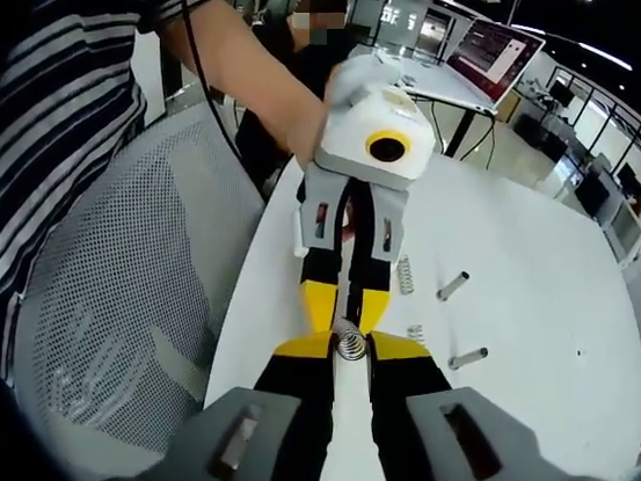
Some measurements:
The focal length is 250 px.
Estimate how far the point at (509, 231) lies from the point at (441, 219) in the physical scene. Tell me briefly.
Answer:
About 19.3 centimetres.
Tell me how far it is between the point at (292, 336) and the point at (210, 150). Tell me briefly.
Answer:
~22.6 centimetres
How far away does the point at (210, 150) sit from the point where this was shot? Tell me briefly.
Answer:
Estimated at 25.1 centimetres.
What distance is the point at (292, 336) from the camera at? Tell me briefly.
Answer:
24.4 centimetres or so.
